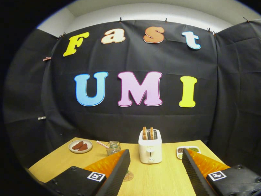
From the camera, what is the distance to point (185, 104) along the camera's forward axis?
790 mm

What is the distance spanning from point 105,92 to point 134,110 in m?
0.284

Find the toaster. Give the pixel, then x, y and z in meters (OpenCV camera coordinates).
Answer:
(151,146), at (0.090, 0.270, 0.459)

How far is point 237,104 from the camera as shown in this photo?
0.536m

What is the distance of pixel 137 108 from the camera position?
82.0 cm

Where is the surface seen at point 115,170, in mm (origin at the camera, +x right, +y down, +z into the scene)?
(-21, 81, 83)

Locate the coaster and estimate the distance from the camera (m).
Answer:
(128, 176), 0.378 m

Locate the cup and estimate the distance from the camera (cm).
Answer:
(113, 147), 55.6 cm

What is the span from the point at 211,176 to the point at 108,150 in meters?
0.609

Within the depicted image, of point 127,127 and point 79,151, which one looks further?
point 127,127

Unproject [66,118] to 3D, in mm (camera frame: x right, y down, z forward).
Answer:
(-669, 207, 923)

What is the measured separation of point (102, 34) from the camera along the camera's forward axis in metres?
0.893

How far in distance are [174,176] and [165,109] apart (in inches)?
22.85

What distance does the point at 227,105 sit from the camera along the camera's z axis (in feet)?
2.087

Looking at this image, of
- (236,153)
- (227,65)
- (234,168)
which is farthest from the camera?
(227,65)

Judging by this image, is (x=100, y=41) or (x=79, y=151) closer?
(x=79, y=151)

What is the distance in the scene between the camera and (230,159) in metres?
0.446

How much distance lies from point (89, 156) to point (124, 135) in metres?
0.362

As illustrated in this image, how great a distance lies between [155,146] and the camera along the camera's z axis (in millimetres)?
457

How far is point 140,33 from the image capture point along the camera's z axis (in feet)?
2.790

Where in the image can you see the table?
[155, 191]
